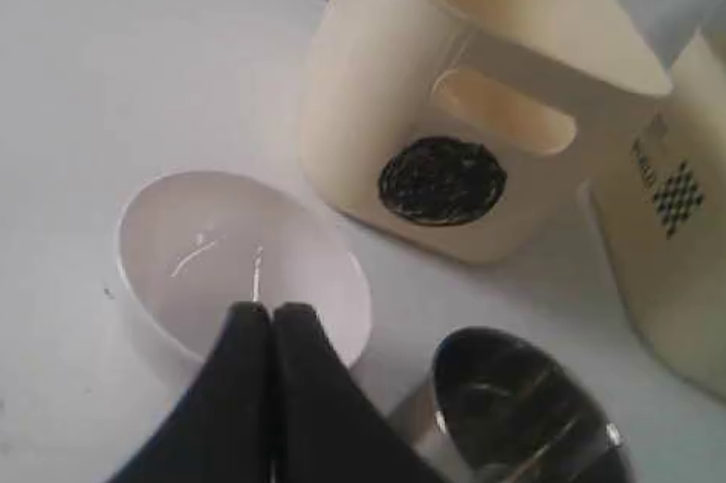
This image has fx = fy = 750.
(1) Before approaching the mug located at (531, 457), how far must I move horizontally and vertically to be lined up in inches?
Solution: 3.9 inches right, then 5.2 inches down.
(2) Please tell me the depth of the bowl located at (231, 269) as seen from the camera. (Unit: inches)
Solution: Around 14.3 inches.
(3) Need to know: does aligning with the bowl located at (231, 269) require a leftward move of the jaws?
Solution: Yep.
(4) how far do the fingers have to go forward to get to the mug located at (531, 457)
(Unit: inches)
Solution: Around 4.9 inches.
